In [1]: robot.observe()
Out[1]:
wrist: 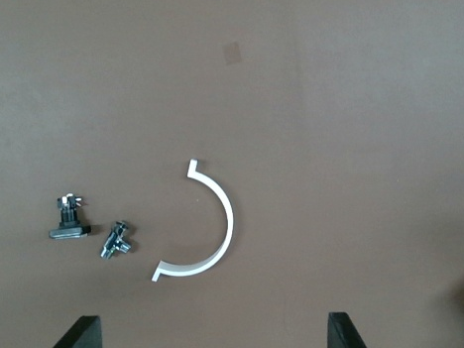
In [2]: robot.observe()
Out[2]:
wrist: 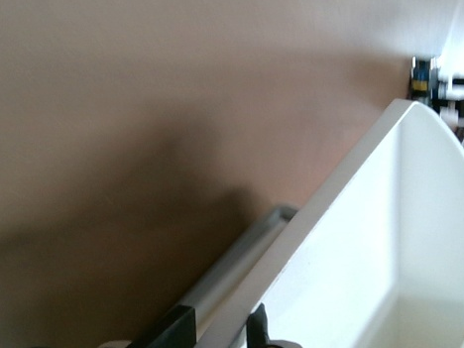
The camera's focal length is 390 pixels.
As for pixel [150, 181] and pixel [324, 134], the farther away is pixel [324, 134].
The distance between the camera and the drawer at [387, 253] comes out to 31.4 cm.
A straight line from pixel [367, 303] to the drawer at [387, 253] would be 4.7 cm long.
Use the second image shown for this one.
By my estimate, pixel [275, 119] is 36.7 cm from the camera.
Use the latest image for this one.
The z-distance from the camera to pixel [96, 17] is 22.1 cm.
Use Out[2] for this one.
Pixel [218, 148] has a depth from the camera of 32.7 cm.
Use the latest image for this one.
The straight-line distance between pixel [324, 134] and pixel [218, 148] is 16.4 cm.
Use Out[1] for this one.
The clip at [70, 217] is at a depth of 57.5 cm.
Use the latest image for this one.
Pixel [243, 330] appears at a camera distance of 14.2 cm.
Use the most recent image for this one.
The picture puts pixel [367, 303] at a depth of 32.2 cm.
